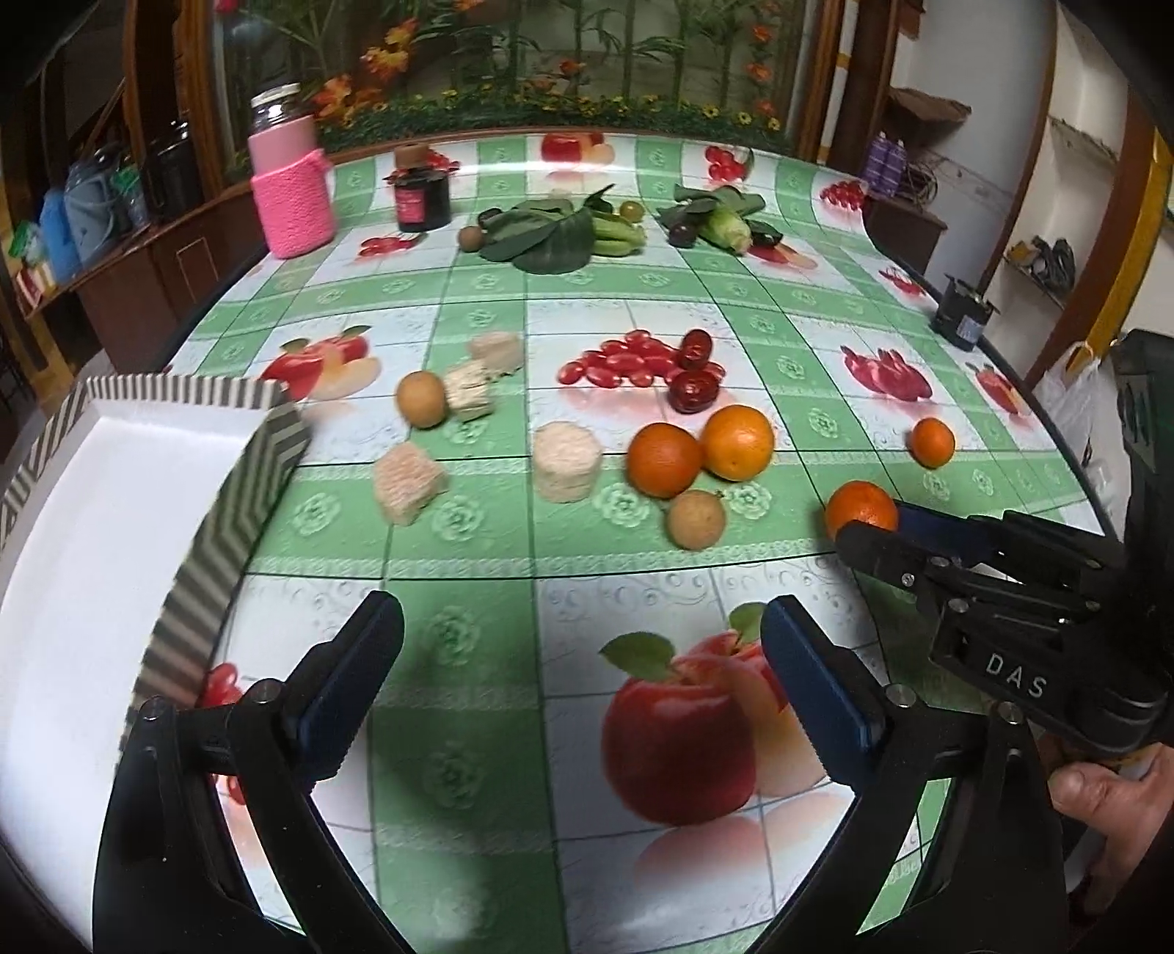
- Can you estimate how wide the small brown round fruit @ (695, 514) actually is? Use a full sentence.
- The real width of the small brown round fruit @ (695, 514) is roughly 2.3 centimeters.
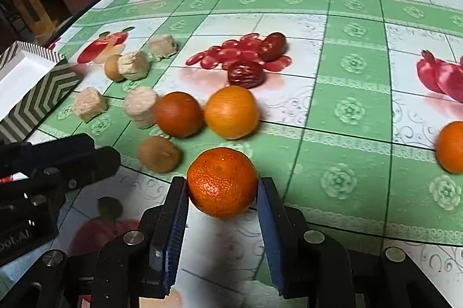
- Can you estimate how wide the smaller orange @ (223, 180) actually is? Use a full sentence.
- The real width of the smaller orange @ (223, 180) is roughly 3.1 centimeters.
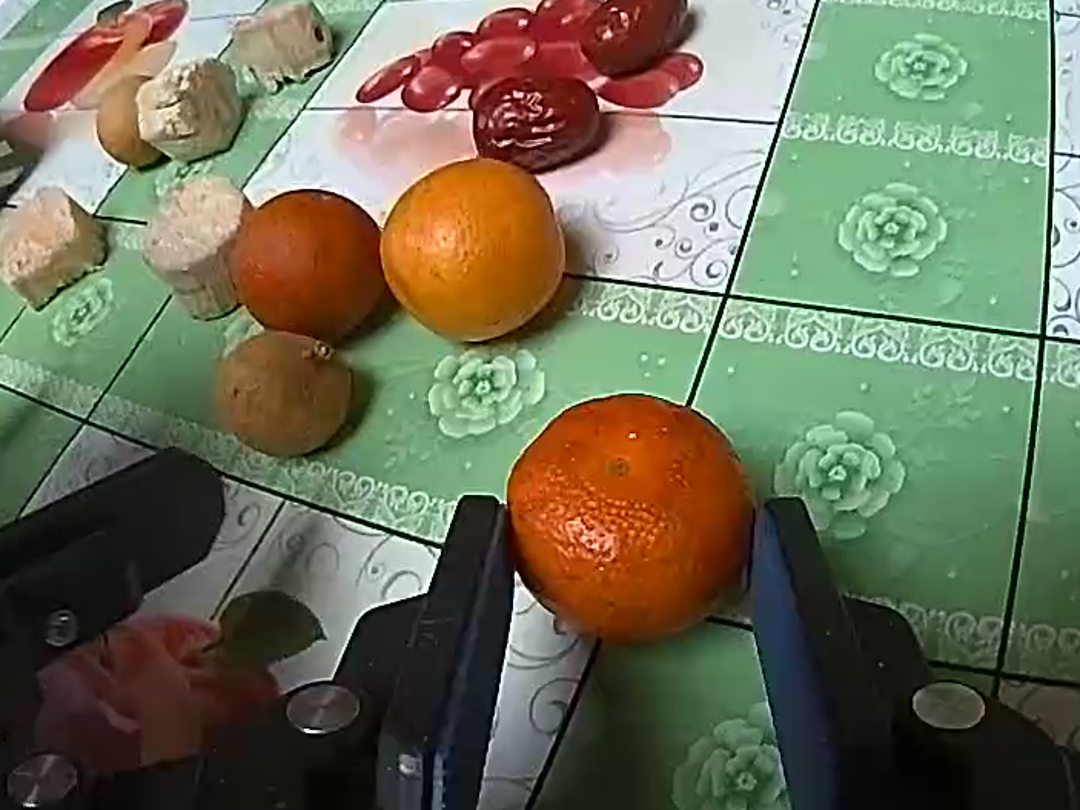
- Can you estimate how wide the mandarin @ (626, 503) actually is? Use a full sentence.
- The real width of the mandarin @ (626, 503) is roughly 3.0 centimeters.
